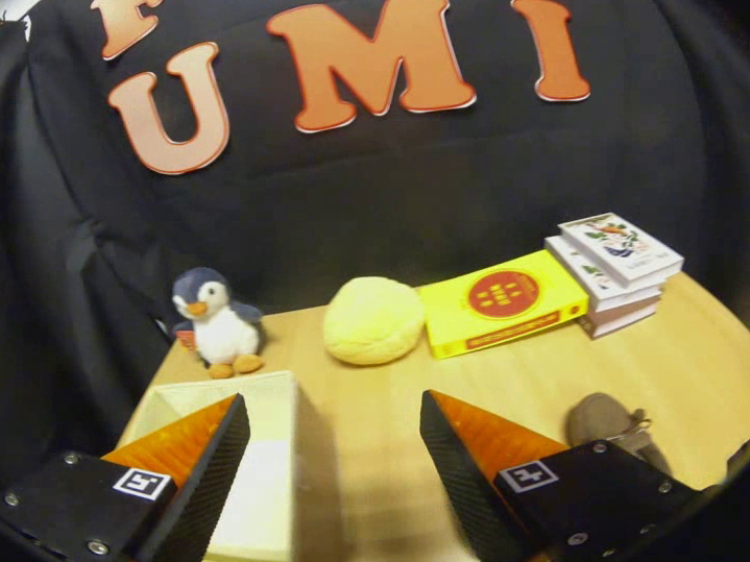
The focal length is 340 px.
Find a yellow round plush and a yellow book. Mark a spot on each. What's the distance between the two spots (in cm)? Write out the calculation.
Yellow round plush: pixel (377, 312), depth ≈ 49.1 cm
Yellow book: pixel (519, 296), depth ≈ 50.2 cm
Difference in the image plane ≈ 24.4 cm
Depth difference = 50.2 − 49.1 = 1.1 cm
Distance = √(difference in the image plane² + depth difference²) = √(24.4² + 1.1²) = 24.4 cm
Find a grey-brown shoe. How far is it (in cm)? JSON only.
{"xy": [599, 419], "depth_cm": 24.8}
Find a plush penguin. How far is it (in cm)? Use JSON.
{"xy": [223, 320], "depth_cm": 56.4}
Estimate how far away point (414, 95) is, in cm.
57.8
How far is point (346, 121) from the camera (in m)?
0.62
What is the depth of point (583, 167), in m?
0.61
